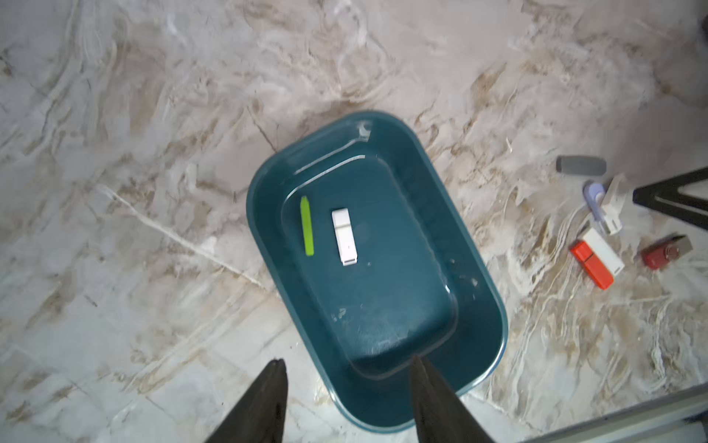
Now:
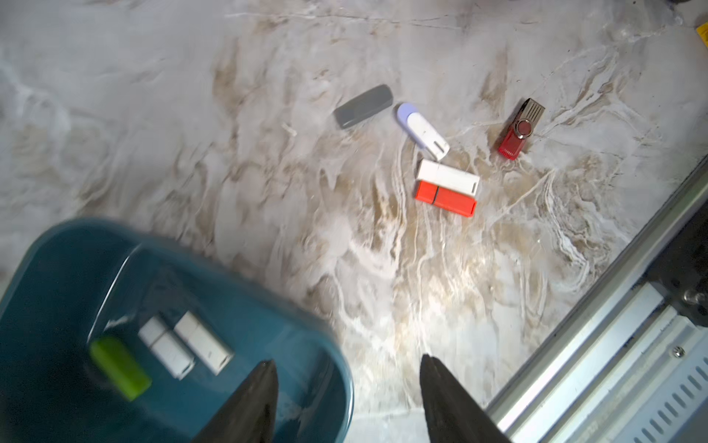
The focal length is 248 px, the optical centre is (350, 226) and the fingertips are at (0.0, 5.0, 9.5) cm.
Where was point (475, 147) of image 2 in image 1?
[628, 243]
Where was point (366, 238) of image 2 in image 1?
[521, 255]
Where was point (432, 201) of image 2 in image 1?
[583, 260]
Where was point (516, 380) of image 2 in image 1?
[572, 430]
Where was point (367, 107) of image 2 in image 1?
[582, 167]
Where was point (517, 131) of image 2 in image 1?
[666, 252]
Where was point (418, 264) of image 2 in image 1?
[547, 298]
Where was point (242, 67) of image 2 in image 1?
[500, 83]
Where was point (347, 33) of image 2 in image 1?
[581, 109]
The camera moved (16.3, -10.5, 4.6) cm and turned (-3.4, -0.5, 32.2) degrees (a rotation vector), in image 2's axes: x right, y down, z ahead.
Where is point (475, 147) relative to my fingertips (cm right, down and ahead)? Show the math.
Match in image 1: (628, 243)
Lens distortion: small
With the camera's turn undone = (628, 243) rotated by (3.4, 0.5, -32.2) degrees = (599, 74)
Parallax in x = 599 - 475 = 124 px
Pixels from centre = 599 - 350 = 249 px
Depth = (focal length * move right - pixels from centre * move ahead) / parallax = (248 * 16.3 - 249 * 4.6) / 124 = (4042.4 - 1145.4) / 124 = 2897 / 124 = 23.4 cm
Right of the camera ≈ 11.8 cm
Down from the camera ≈ -7.0 cm
Offset = (right, down, depth) - fingertips = (11.8, -7.0, 23.4) - (0.0, 5.0, 9.5) = (11.8, -12.0, 13.9) cm
Between the fingers? no
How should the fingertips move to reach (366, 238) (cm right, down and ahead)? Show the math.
Match in image 1: (521, 255)
Lens distortion: small
With the camera's turn undone = (521, 255) rotated by (3.4, 0.5, -32.2) degrees = (510, 144)
Parallax in x = 510 - 366 = 144 px
Pixels from centre = 510 - 350 = 160 px
Depth = (focal length * move right - pixels from centre * move ahead) / parallax = (248 * 16.3 - 160 * 4.6) / 144 = (4042.4 - 736) / 144 = 3306.4 / 144 = 23.0 cm
Right of the camera = (x - centre x) * depth / focal length = (366 - 350) * 23.0 / 248 = 1.5 cm
Down from the camera = (y - centre y) * depth / focal length = (238 - 226) * 23.0 / 248 = 1.1 cm
Offset = (right, down, depth) - fingertips = (1.5, 1.1, 23.0) - (0.0, 5.0, 9.5) = (1.5, -3.9, 13.5) cm
Between the fingers? no
